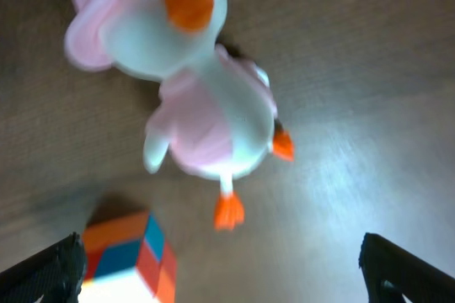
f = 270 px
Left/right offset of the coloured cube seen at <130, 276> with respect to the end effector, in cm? 4.4 cm left.
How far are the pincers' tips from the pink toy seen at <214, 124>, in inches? 1.9 in.
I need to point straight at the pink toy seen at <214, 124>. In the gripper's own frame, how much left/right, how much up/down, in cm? 0.1 cm left / 3.5 cm up.
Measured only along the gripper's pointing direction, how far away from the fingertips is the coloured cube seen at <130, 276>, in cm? 2.7 cm.
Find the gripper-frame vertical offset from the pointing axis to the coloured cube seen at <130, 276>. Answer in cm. 4.5 cm down.
